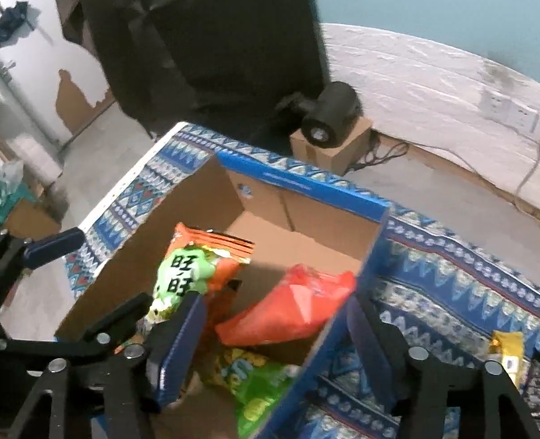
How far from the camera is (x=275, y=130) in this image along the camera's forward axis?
80.8 centimetres

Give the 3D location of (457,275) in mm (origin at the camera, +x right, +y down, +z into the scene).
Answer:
(208, 60, 253)

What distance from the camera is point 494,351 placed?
0.20 metres

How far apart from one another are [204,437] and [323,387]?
14.3cm

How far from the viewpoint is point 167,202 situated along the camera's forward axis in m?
0.31

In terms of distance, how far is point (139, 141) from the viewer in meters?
1.39

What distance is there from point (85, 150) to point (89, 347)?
202.4 centimetres

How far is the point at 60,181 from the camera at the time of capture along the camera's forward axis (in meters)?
1.49

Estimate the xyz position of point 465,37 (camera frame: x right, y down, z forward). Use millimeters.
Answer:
(462, -441, 431)

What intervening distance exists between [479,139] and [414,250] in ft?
1.98

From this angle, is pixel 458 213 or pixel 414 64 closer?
pixel 414 64

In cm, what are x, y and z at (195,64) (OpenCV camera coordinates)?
(-16.2, -33.5, 51.5)

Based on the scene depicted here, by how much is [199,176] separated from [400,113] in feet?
2.36

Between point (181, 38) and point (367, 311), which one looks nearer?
point (367, 311)

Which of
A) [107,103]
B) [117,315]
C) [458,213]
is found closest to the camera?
[117,315]

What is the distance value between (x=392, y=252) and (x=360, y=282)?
0.423 feet

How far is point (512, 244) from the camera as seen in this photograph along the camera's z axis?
0.57m

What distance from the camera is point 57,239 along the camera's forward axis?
0.15 m

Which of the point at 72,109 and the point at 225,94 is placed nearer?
the point at 225,94

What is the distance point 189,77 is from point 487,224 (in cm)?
88.3

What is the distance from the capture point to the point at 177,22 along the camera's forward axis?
16.82 inches

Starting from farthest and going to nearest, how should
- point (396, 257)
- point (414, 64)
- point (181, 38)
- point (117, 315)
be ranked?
point (414, 64)
point (181, 38)
point (396, 257)
point (117, 315)

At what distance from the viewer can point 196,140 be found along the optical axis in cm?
51.0
